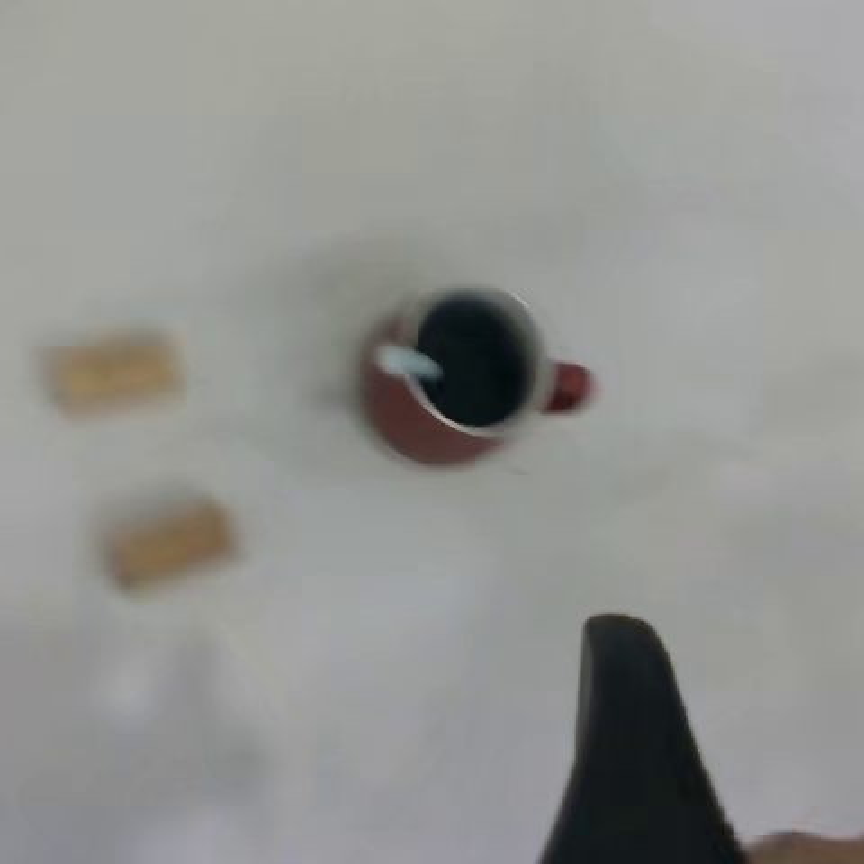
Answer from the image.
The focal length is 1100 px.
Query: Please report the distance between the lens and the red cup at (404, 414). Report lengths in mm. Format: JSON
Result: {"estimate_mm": 550}
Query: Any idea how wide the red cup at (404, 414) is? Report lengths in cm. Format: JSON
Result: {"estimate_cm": 9.9}
